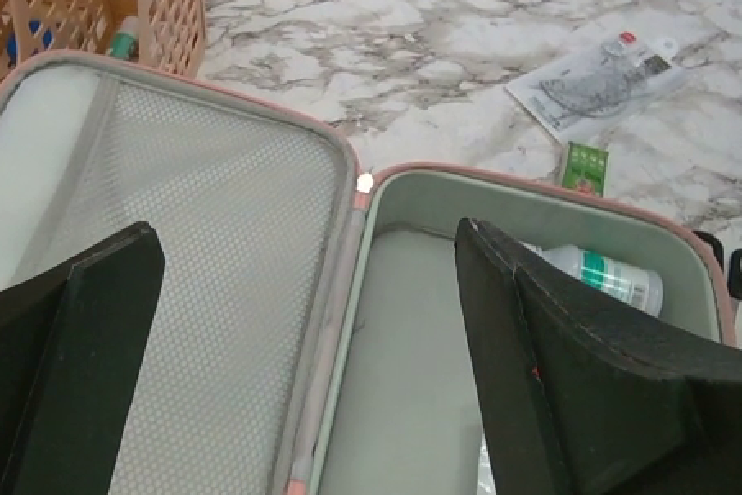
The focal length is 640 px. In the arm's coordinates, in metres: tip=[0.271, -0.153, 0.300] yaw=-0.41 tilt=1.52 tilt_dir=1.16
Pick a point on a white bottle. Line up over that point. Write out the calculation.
White bottle: at (629, 284)
Going straight down, the gripper lands at: (277, 445)
Offset right in the image ≈ 0.223 m
Offset up in the image ≈ 0.108 m
Image right, in the arm's axes = (cos(yaw), sin(yaw)) = (cos(-0.41), sin(-0.41)) = (0.917, -0.399)
Image up, in the arm's axes = (-sin(yaw), cos(yaw)) = (0.399, 0.917)
Move = offset right * image right + offset up * image up = 0.223 * (0.917, -0.399) + 0.108 * (0.399, 0.917) = (0.248, 0.010) m
Target = tip + move = (0.271, -0.153) + (0.248, 0.010) = (0.519, -0.143) m
Length of the move = sqrt(0.248^2 + 0.010^2) = 0.248 m
Already lined up (within 0.02 m)? 0.248 >= 0.02, so no
